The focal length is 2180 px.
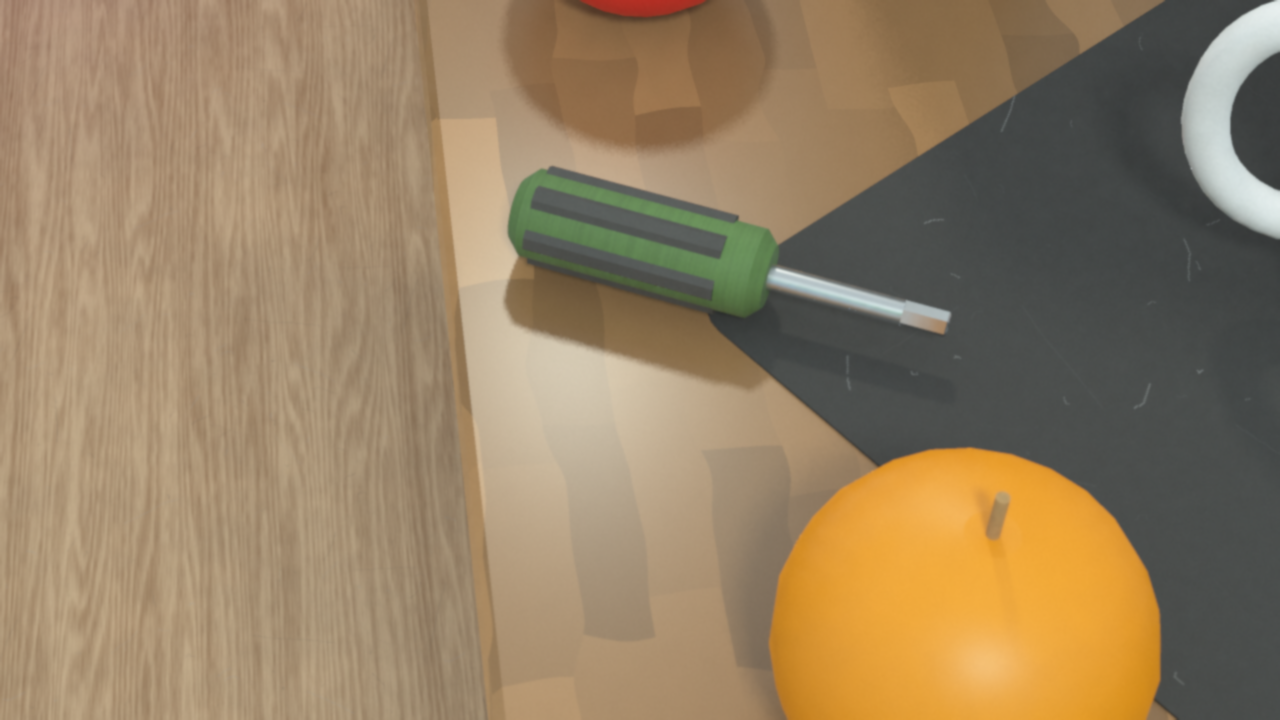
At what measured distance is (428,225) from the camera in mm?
1411

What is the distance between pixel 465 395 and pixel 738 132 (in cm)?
10.4

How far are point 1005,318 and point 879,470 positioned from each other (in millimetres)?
108

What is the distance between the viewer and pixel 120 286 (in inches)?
53.68

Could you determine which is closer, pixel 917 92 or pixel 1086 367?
pixel 1086 367

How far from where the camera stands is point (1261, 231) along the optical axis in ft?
1.566

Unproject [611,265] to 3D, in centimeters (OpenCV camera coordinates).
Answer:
(-0.6, -2.0, 47.2)

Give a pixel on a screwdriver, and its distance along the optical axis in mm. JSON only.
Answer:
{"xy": [676, 251], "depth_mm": 468}

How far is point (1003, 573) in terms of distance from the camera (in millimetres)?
361

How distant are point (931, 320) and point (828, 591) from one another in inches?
4.36

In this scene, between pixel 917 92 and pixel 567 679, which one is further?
pixel 917 92

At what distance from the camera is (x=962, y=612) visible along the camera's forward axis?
358 millimetres

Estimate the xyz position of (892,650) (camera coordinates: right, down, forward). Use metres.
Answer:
(0.042, 0.048, 0.360)

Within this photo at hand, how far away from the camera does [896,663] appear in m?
0.360

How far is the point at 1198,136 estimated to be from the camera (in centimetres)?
46.4

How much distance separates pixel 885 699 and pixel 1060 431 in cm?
12.1

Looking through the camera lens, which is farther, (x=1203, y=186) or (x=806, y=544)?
(x=1203, y=186)

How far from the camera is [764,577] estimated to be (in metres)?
0.436
